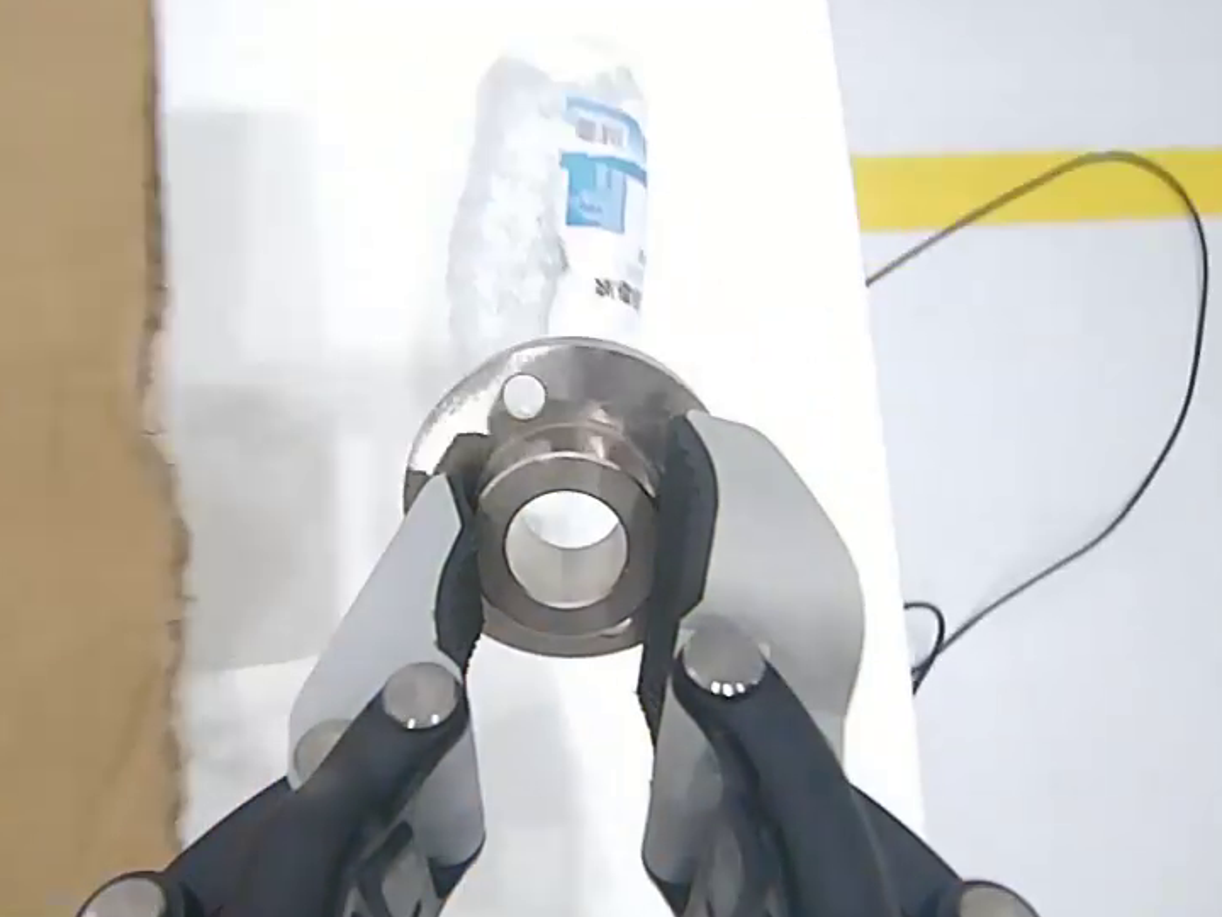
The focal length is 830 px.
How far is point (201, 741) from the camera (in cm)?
32.4
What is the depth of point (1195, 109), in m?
1.156
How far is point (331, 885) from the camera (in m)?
0.068
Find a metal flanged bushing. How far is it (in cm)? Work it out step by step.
Position in the image: (552, 433)
Endpoints: (501, 641), (576, 339)
Size in the image = sqrt((576 - 501)**2 + (641 - 339)**2) = 311 px
True size ~ 5.0 cm
Distance = focal length * true size / size in the image = 830 * 5.0 / 311 = 13.3 cm
